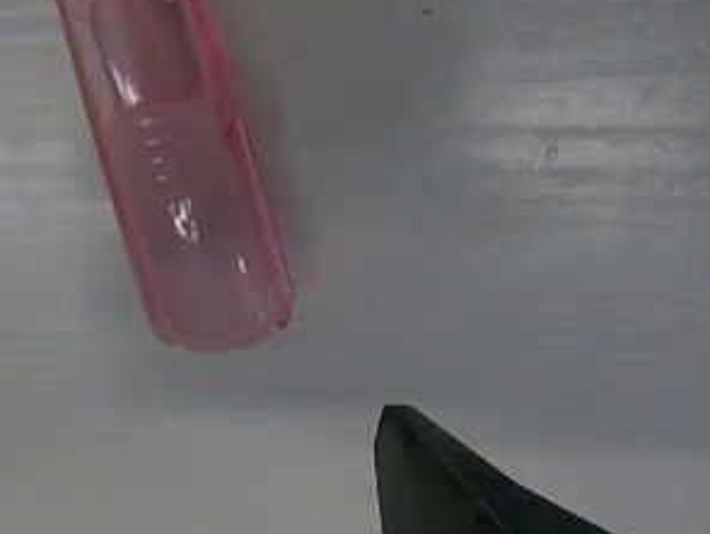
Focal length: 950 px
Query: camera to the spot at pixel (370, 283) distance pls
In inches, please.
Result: The scene depth at the spot at pixel (370, 283) is 7.1 in.
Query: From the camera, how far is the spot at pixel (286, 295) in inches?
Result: Looking through the camera, the spot at pixel (286, 295) is about 6.9 in away.
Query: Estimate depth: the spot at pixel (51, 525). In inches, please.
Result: From the look of it, the spot at pixel (51, 525) is 8.4 in from the camera.
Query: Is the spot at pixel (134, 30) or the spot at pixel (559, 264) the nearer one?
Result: Of the spot at pixel (134, 30) and the spot at pixel (559, 264), the shallower in depth is the spot at pixel (134, 30).
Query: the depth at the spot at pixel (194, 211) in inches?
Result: The distance from the camera to the spot at pixel (194, 211) comes out to 6.6 in.
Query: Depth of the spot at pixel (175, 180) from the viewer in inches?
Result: The distance from the camera to the spot at pixel (175, 180) comes out to 6.4 in.
